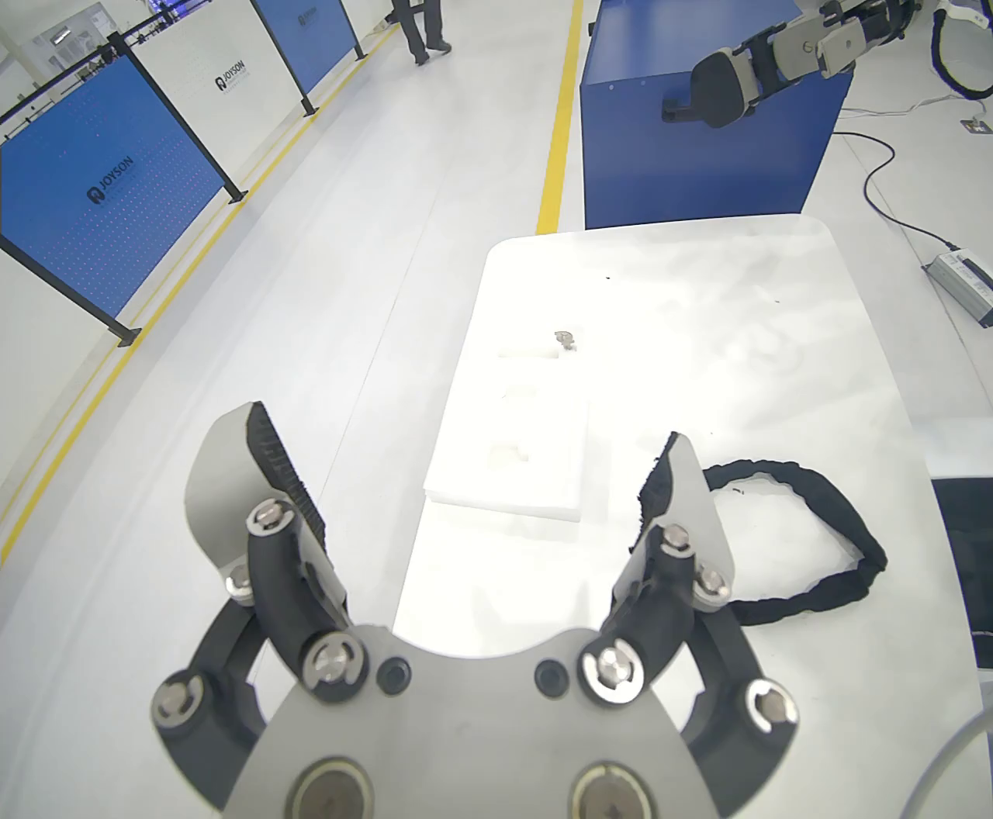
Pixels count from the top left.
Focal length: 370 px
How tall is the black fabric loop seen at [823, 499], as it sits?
~0.8 in.
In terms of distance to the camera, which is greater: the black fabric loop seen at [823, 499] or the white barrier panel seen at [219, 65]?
The white barrier panel.
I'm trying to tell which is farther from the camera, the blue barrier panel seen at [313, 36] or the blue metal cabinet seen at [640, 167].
The blue barrier panel.
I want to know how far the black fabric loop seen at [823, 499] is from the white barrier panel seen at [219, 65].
~169.3 in.
